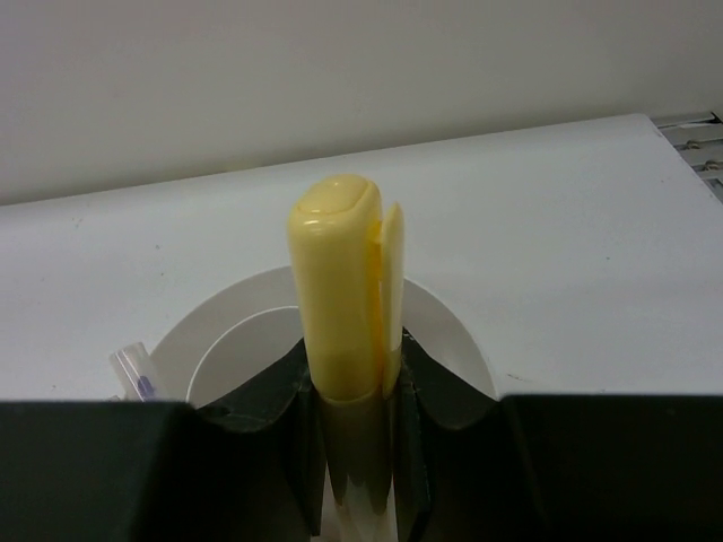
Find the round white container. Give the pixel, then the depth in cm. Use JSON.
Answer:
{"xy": [459, 339], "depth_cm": 18.3}

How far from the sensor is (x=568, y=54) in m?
0.373

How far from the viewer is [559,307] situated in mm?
284

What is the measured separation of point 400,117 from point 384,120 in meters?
0.015

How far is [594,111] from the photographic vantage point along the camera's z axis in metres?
0.415

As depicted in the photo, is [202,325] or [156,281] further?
[156,281]

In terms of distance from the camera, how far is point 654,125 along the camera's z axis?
1.273 ft

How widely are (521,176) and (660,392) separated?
19.5 centimetres

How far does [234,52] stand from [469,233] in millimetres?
238

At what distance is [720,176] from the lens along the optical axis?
0.360 m

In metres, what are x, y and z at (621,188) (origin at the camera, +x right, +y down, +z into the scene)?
(0.206, -0.063, 0.344)

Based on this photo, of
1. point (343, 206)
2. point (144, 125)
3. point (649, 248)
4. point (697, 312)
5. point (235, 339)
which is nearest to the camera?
point (343, 206)

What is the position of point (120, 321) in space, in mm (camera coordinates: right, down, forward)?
(-177, 39, 330)

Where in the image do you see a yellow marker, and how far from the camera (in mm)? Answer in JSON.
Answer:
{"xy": [339, 283], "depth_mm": 84}

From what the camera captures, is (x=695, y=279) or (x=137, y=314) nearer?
(x=695, y=279)

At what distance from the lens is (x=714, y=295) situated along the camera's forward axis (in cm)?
27.4

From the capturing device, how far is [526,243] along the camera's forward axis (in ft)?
1.055

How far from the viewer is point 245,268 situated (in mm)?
345

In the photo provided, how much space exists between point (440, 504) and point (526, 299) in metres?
0.251
